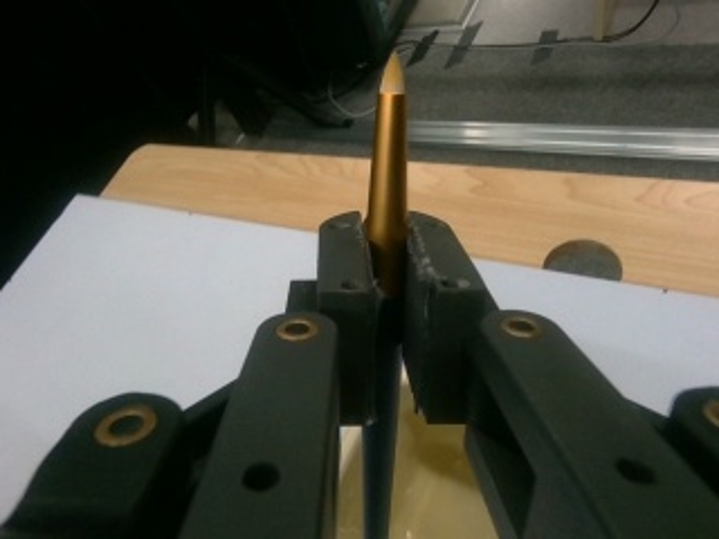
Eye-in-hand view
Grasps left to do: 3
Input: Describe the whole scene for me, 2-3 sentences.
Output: A dark two-jaw gripper holds a slim brush-like tool upright, with a gold collar and a pale pointed tip. Below it is a pale yellow object on a white surface, with a light wood edge beyond. The background shows grey carpet, a metal strip, cables and a dark area on the left.
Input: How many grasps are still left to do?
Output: There are 3 grasps left to do.
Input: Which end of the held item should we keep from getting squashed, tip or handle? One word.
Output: Tip
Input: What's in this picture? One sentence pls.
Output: A black gripper is holding a thin, gold-collared tool that looks like a paintbrush, point up, over a white-topped wooden table.
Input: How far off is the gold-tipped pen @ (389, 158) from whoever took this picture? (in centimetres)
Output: 10.5 centimetres.
